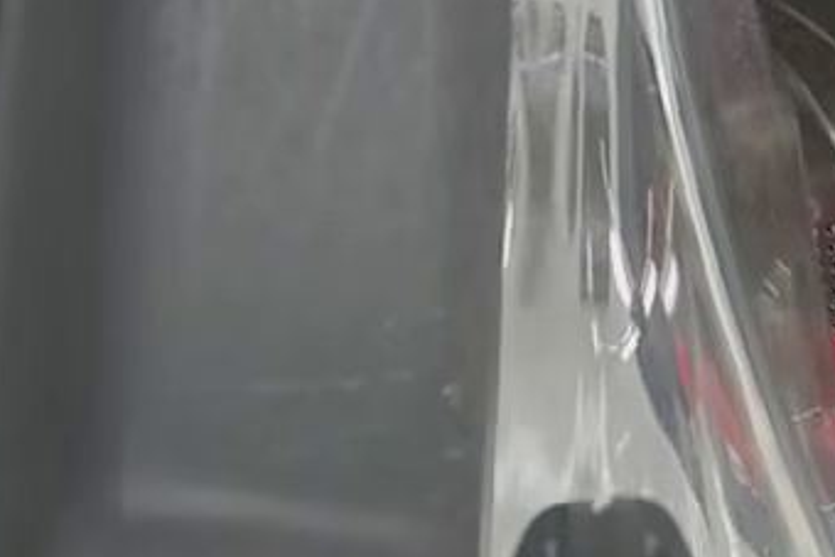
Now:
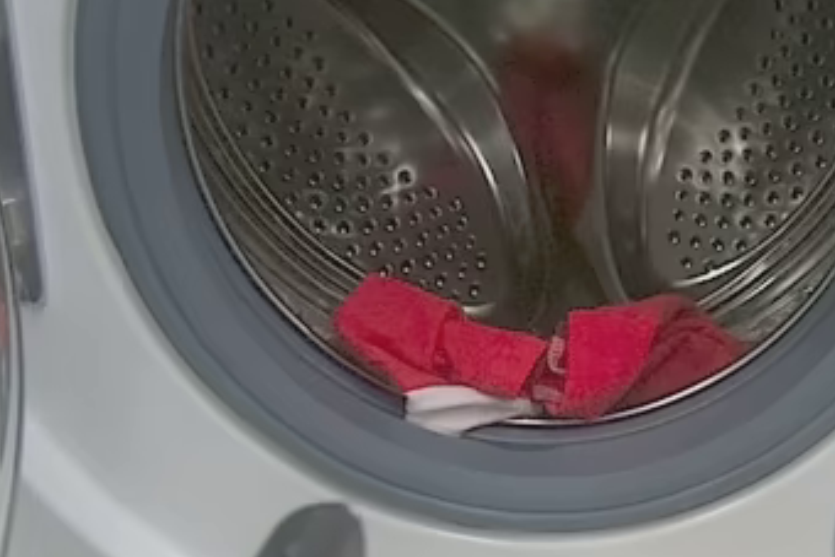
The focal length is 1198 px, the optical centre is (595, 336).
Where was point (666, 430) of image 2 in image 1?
out of view
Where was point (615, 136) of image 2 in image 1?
out of view
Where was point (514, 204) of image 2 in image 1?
out of view
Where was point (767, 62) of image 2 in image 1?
out of view
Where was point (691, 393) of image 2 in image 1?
out of view
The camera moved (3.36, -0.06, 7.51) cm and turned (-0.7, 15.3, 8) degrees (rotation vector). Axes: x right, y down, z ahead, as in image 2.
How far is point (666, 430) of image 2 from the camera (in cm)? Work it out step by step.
Same point in image 1: out of view, so can't triangulate
Estimated depth ≈ 51.0 cm
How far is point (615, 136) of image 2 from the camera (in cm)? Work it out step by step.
Same point in image 1: out of view, so can't triangulate
Estimated depth ≈ 78.1 cm
